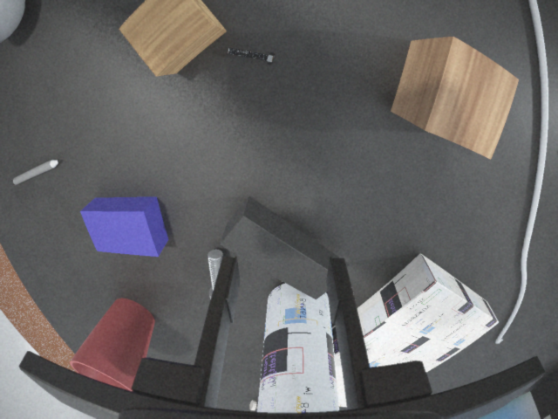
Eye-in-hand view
The z-distance from the camera to the can at 297,354 is 152 mm.
The estimated depth of the bolt at 253,55 from the camera is 128 mm.
A string stretched from the bolt at 253,55 to the box at 418,319 would measure 233 mm.
